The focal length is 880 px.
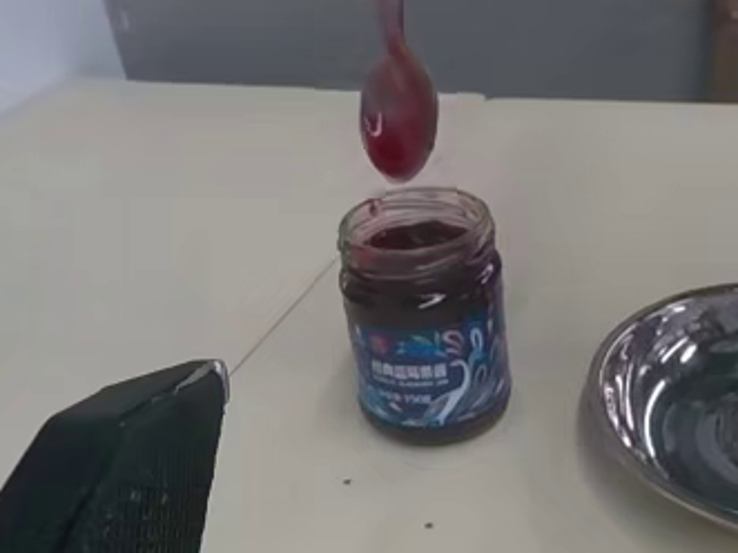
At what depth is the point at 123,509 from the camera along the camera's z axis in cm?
7.2

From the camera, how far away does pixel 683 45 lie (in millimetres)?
841

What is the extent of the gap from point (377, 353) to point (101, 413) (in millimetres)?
225

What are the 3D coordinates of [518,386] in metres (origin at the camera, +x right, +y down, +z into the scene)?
(0.059, 0.044, 0.343)

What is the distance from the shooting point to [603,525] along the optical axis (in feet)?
0.899

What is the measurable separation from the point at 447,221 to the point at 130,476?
238 millimetres

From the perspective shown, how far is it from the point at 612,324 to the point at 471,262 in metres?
0.109

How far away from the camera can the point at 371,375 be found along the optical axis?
12.18 inches

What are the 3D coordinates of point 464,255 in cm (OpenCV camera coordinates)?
(3.2, -0.7, 28.8)

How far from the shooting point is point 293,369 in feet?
1.247

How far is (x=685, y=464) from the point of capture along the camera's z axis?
27.9 centimetres

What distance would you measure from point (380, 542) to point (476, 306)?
3.29 inches

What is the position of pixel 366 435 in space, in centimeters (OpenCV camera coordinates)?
(0.0, 6.0, 33.2)

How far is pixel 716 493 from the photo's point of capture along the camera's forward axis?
26.5 cm

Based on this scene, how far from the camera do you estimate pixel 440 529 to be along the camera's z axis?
28.5 centimetres

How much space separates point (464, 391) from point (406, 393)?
2.0cm

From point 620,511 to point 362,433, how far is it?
4.03 inches

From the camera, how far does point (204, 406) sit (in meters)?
0.091
